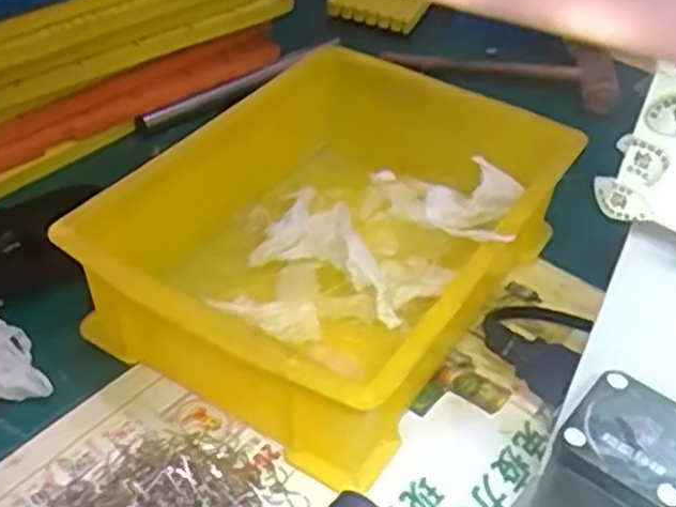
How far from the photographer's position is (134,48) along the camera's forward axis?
52.9 cm

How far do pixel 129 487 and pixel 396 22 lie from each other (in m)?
0.476

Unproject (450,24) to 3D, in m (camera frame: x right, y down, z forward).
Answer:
(0.096, -0.195, 0.689)

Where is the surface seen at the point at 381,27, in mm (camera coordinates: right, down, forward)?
(37, -193, 689)

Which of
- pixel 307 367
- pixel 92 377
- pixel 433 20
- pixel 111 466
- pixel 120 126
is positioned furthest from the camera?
pixel 433 20

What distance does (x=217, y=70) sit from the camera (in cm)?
58.8

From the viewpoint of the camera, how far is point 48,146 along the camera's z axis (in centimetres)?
52.2

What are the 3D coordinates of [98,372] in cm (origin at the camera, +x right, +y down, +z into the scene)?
(-11.9, 6.0, 40.4)

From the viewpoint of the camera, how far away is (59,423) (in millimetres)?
379

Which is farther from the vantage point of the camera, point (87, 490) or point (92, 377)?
point (92, 377)

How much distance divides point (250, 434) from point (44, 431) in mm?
95

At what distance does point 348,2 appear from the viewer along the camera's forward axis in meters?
0.685

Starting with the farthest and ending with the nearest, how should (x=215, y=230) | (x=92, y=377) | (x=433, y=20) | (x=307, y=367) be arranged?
(x=433, y=20) > (x=215, y=230) > (x=92, y=377) > (x=307, y=367)

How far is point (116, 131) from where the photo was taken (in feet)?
1.794

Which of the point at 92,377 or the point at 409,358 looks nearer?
the point at 409,358

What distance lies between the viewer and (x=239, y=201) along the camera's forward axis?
0.472 metres

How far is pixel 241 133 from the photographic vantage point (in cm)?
45.7

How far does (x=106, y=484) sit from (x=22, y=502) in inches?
1.42

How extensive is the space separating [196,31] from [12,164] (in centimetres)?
15.4

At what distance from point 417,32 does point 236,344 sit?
17.50 inches

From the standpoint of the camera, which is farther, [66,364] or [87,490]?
[66,364]

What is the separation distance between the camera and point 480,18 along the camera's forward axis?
27.18 inches

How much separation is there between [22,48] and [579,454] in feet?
1.247
